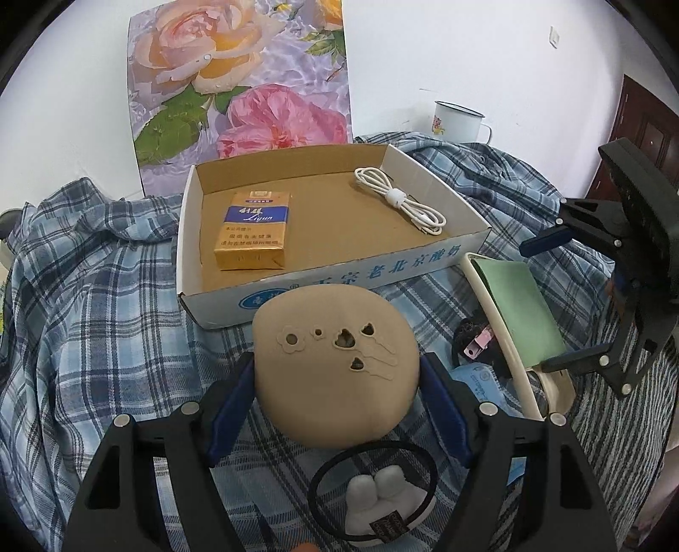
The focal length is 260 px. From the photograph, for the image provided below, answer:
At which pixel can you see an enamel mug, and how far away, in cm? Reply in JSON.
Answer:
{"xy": [456, 121], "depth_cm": 38.6}

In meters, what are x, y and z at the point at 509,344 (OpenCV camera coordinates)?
(0.110, 0.037, 0.139)

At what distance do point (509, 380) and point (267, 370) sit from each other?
0.156m

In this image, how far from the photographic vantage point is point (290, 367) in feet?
0.346

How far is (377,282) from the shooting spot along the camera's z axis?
18.7 cm

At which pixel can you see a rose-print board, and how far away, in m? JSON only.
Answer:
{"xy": [242, 85], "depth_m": 0.237}

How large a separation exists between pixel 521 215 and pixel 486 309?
0.204 meters

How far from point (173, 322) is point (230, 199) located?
0.478ft

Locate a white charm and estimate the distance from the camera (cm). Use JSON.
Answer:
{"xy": [378, 497], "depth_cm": 9.4}

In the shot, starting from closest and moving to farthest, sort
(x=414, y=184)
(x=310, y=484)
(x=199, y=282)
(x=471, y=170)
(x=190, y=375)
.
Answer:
(x=310, y=484) < (x=190, y=375) < (x=199, y=282) < (x=414, y=184) < (x=471, y=170)

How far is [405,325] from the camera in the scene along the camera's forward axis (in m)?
0.120

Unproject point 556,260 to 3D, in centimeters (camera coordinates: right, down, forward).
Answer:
(25.4, -3.0, 22.6)

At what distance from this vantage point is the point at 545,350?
142 millimetres

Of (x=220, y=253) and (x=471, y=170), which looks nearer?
(x=220, y=253)

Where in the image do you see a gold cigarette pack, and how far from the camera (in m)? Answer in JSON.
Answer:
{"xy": [253, 232], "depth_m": 0.190}

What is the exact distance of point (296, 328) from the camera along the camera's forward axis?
0.115m

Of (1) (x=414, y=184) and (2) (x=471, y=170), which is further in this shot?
(2) (x=471, y=170)

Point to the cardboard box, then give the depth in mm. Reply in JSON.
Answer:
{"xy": [340, 272], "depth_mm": 158}

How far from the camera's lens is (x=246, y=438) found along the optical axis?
115 mm

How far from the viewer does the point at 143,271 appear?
0.186m

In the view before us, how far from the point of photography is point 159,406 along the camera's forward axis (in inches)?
4.84

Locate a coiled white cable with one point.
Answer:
(401,204)

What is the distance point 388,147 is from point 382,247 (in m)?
0.163
